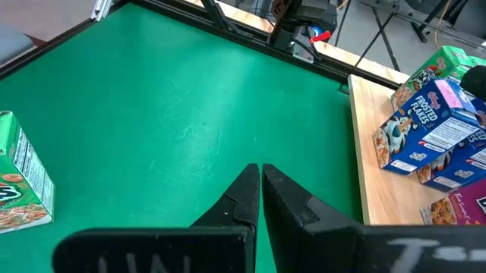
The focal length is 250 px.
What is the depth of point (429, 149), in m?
0.31
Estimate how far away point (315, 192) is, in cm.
35.5
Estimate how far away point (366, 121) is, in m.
0.43
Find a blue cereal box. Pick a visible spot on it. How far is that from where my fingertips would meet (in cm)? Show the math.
Where the fingertips would meet: at (264, 177), depth ≈ 10.9 cm
Blue cereal box: at (436, 120), depth ≈ 29.0 cm
Forward = object depth − fingertip depth = 29.0 − 10.9 = 18.1 cm
Right of the fingertips ≈ 22.2 cm
Down from the fingertips ≈ -3.7 cm
Straight-line distance = √(forward² + right² + down²) = √(18.1² + 22.2² + (-3.7)²) = 28.9 cm
